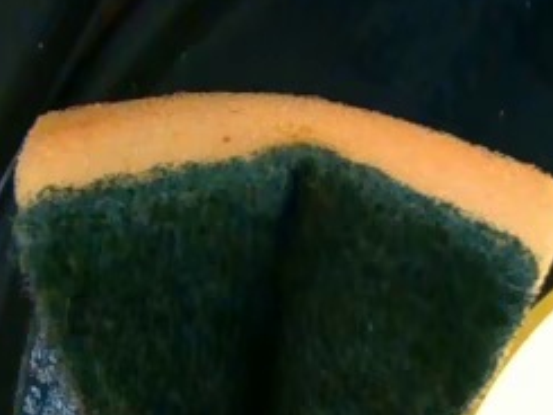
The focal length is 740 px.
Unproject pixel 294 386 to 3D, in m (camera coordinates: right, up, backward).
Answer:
(0.002, -0.018, -0.072)

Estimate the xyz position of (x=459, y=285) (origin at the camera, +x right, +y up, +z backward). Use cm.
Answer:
(1.7, -0.8, -7.0)

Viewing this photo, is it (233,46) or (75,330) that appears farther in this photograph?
(233,46)

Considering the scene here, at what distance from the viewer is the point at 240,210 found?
7.0 centimetres

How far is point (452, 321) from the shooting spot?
0.07 m

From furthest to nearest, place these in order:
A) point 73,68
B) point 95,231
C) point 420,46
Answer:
point 420,46, point 73,68, point 95,231

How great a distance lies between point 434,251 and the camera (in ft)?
0.23

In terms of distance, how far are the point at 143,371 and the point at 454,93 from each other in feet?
0.49

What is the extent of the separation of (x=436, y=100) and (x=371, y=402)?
0.14 metres

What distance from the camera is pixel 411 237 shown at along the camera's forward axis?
70 mm

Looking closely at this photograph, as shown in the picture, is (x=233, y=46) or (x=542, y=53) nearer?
(x=233, y=46)

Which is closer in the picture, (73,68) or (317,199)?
(317,199)

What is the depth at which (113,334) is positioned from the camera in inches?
2.73

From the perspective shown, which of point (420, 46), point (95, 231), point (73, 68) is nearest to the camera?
point (95, 231)

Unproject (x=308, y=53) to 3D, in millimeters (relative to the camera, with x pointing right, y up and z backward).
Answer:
(8, 38, -186)

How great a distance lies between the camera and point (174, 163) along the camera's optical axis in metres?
0.07

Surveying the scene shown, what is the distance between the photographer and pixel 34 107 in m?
0.17

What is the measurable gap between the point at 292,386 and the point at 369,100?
0.13 metres

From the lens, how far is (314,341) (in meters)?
0.07

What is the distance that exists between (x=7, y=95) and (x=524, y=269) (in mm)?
133

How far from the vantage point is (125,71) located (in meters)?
0.17

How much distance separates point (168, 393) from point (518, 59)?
163 mm
